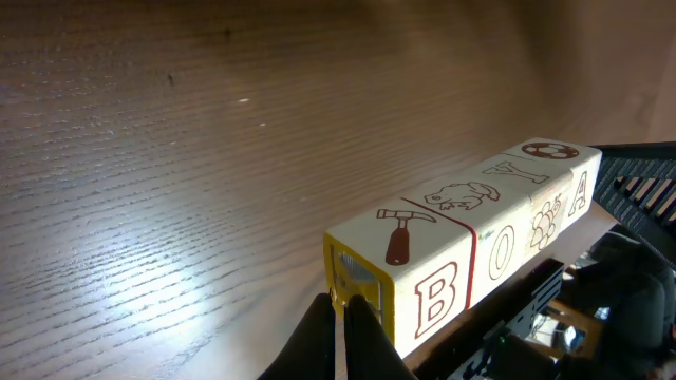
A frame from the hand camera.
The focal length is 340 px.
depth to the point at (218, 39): 177mm.
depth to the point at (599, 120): 520mm.
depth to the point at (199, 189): 192mm.
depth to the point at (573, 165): 126mm.
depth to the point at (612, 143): 572mm.
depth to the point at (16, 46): 135mm.
